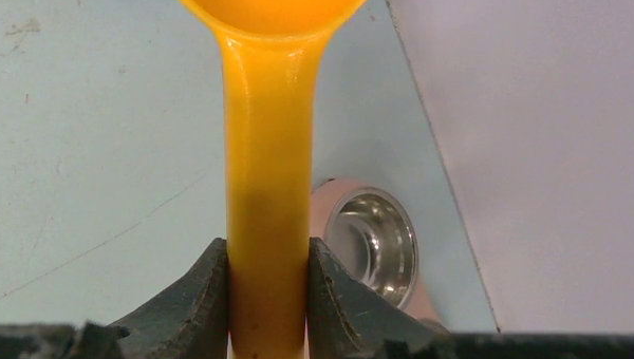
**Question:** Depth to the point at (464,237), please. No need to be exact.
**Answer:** 66cm

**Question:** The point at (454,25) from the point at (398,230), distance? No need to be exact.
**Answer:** 28cm

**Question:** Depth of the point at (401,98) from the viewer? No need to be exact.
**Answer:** 61cm

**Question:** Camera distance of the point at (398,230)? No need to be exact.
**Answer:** 49cm

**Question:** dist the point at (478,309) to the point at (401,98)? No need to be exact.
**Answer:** 32cm

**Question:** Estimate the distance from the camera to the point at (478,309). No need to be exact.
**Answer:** 66cm

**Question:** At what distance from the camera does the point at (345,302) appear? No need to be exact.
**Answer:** 9cm

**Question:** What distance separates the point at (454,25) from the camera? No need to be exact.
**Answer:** 59cm

